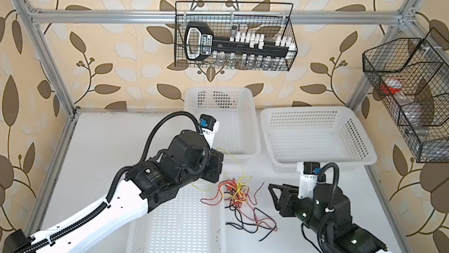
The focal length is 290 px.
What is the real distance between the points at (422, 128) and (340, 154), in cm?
35.0
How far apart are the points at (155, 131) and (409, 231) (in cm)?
86.8
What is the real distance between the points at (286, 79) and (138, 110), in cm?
61.4
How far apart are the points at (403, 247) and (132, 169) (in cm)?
90.0
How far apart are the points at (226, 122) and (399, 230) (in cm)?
68.8
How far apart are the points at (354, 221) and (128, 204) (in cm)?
76.5
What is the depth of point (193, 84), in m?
1.16
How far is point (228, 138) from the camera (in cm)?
113.3
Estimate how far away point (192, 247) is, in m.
0.87
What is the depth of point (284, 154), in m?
1.08
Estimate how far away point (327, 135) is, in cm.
113.3
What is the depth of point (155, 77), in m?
1.14
